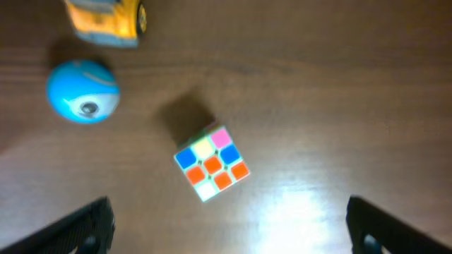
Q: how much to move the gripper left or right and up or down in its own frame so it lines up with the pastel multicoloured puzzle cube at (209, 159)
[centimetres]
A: left by 1.4; down by 4.7
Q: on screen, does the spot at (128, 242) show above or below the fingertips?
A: below
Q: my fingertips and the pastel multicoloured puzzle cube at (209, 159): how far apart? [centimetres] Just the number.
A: 12.1
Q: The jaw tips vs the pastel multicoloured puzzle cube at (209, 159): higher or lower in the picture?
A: lower
